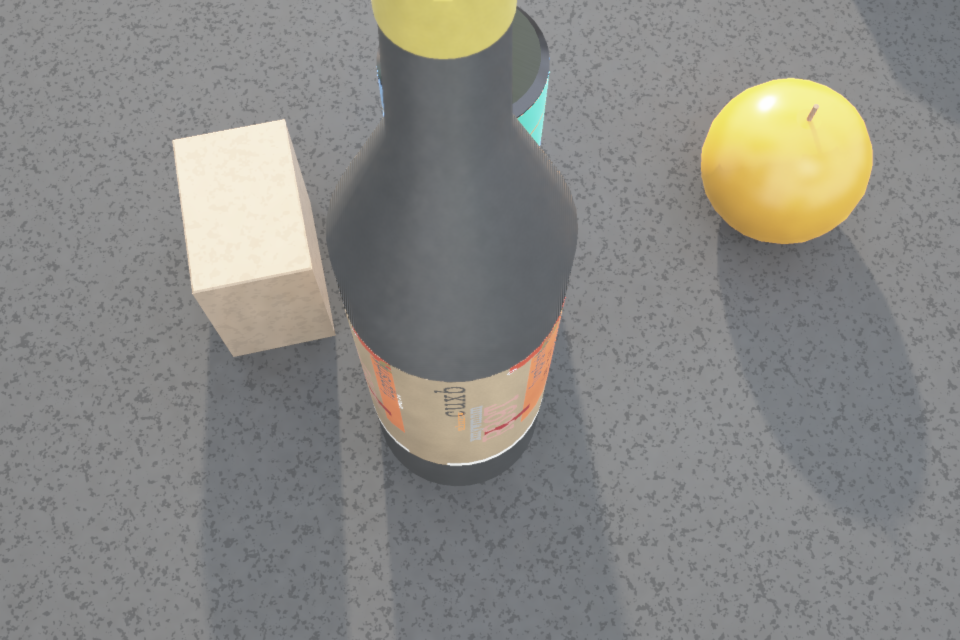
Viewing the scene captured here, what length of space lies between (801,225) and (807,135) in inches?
1.65

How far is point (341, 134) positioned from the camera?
52.0 cm

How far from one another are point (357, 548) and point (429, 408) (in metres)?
0.128

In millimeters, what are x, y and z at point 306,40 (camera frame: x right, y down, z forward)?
(-98, -158, 543)

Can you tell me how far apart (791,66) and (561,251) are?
32.7 centimetres

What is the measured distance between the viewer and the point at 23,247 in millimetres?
492

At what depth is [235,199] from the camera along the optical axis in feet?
1.364

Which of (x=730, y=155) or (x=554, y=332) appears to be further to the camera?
(x=730, y=155)

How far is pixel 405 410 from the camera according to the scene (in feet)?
1.155

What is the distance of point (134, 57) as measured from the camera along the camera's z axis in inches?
21.16

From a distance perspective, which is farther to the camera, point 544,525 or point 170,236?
point 170,236

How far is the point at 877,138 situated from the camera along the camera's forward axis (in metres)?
0.522

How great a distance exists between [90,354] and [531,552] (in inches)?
9.20

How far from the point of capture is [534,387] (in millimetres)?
358

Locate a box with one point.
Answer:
(252,238)

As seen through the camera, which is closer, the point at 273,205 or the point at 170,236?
the point at 273,205

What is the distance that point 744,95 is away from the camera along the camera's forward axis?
46.0 centimetres

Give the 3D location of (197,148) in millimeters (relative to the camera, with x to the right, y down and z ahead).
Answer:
(-125, -76, 425)
